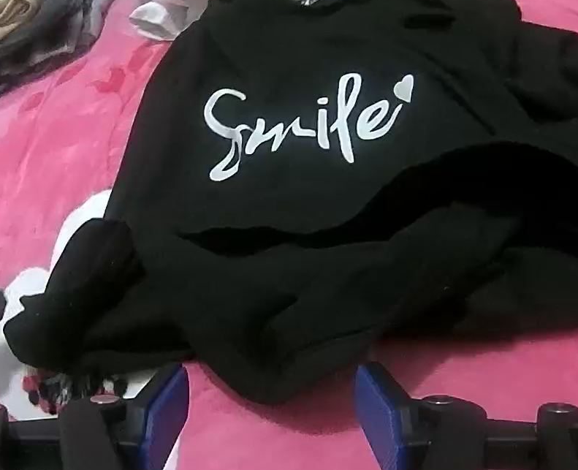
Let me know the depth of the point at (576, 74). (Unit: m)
That's 0.258m.

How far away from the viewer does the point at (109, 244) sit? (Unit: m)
The depth is 0.285m.

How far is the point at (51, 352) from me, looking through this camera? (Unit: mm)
276mm, roughly.

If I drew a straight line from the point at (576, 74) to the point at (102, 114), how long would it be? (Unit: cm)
Somewhere around 41.0cm.

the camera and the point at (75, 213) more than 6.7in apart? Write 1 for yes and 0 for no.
1

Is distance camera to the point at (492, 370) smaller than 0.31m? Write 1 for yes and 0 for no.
1

